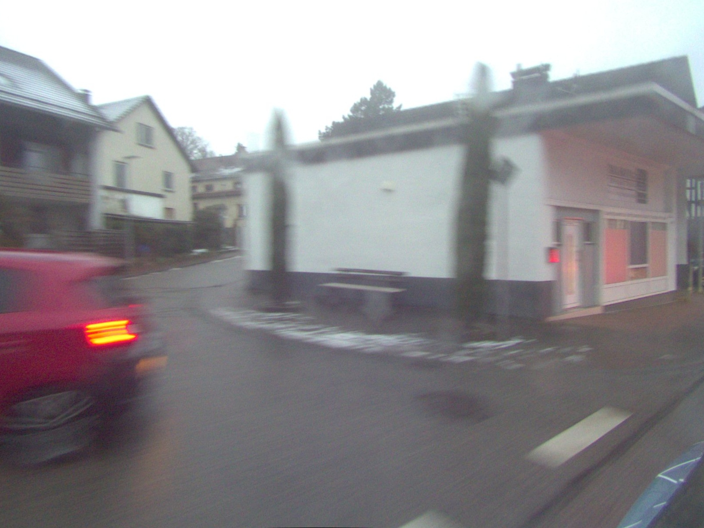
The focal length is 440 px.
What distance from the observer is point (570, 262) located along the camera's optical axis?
35.5 ft

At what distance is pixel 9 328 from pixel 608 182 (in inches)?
522

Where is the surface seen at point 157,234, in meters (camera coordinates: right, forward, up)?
(-9.72, 21.20, 1.42)

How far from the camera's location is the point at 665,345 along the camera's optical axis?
300 inches

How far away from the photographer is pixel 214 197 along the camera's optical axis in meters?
46.5

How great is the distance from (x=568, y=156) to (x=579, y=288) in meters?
3.09

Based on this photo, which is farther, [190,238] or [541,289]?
[190,238]

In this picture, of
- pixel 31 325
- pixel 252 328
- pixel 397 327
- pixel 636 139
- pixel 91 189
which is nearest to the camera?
pixel 31 325

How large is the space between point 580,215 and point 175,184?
2871cm

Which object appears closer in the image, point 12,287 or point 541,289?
point 12,287

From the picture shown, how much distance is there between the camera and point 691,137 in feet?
37.4

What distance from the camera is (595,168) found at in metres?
11.7

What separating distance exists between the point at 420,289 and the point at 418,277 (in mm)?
292

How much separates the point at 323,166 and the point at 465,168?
5.05 m

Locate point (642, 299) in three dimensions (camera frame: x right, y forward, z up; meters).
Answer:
(8.13, 12.92, -0.96)

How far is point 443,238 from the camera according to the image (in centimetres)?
1052

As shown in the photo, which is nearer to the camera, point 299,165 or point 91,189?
point 299,165

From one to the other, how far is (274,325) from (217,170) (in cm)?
4356

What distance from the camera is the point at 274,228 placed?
9529 mm

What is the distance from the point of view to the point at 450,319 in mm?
8267

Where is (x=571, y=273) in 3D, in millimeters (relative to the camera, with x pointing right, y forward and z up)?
(5222, 10843, -203)

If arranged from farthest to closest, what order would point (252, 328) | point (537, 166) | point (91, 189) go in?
point (91, 189) → point (537, 166) → point (252, 328)

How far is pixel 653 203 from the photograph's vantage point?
14.2 meters
